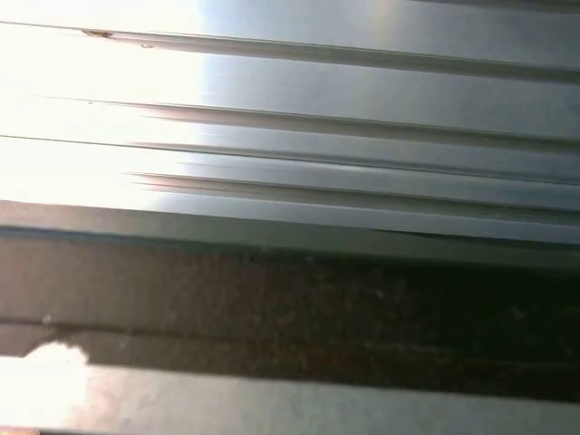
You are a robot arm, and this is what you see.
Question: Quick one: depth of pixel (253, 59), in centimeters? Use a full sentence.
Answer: Pixel (253, 59) is at a depth of 19.9cm.

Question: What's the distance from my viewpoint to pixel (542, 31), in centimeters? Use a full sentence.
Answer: In this image, the depth of pixel (542, 31) is roughly 19.6cm.

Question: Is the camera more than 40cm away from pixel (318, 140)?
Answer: No.

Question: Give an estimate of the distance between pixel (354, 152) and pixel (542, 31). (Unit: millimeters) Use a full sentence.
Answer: A string stretched from pixel (354, 152) to pixel (542, 31) would measure 122mm.

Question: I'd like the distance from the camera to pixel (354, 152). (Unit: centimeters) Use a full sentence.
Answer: The range from the camera to pixel (354, 152) is 20.7cm.

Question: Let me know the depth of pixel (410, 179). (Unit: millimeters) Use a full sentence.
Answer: In this image, the depth of pixel (410, 179) is roughly 215mm.

